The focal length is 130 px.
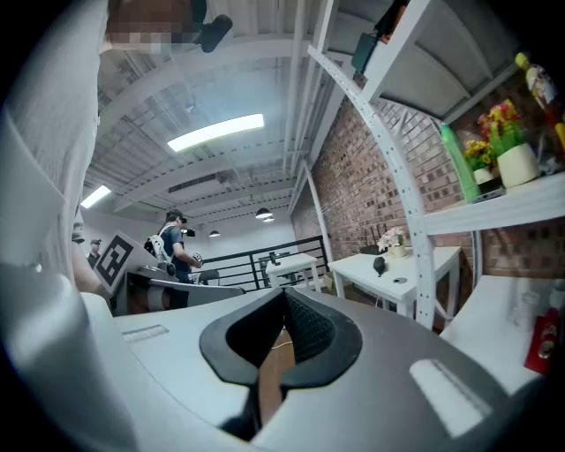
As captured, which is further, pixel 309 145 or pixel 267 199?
pixel 267 199

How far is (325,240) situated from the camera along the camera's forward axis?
2305mm

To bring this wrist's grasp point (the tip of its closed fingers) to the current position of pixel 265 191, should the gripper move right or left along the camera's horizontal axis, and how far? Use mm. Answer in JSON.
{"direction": "left", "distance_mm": 555}

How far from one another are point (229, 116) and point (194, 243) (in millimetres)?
3827

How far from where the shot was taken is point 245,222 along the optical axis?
4.141 meters

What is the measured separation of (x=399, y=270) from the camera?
1.681ft

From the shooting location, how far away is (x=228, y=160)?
2.475m

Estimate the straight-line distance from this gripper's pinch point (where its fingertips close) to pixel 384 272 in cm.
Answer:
73.5

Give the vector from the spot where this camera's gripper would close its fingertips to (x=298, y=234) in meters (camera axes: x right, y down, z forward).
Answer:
(0.443, 0.263, 3.807)

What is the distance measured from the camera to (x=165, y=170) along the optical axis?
218.7cm

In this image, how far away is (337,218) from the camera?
197.0 centimetres

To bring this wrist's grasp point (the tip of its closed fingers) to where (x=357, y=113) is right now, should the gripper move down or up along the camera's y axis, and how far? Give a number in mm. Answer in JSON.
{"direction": "up", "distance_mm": 1082}

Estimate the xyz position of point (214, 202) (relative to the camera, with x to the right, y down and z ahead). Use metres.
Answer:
(-2.015, -0.610, 3.541)

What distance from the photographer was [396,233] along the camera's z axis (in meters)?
0.662

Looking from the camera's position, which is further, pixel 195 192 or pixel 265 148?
pixel 195 192

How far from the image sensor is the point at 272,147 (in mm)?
2569

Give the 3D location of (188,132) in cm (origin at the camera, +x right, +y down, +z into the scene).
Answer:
(-116.8, -111.1, 122.4)

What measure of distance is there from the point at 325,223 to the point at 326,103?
6.744 feet

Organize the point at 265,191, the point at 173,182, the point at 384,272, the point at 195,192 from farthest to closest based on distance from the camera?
the point at 265,191 > the point at 195,192 > the point at 173,182 > the point at 384,272

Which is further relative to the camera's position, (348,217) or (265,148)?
(265,148)

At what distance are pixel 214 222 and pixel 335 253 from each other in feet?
12.123

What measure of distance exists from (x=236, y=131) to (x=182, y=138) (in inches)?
27.75

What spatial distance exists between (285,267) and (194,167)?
8.993 feet

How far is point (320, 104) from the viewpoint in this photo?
4.955 feet

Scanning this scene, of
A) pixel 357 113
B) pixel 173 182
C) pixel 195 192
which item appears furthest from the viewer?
pixel 195 192

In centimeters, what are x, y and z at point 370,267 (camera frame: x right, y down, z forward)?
(53.0, 26.7, 71.3)

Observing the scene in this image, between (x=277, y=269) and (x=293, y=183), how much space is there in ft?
10.537
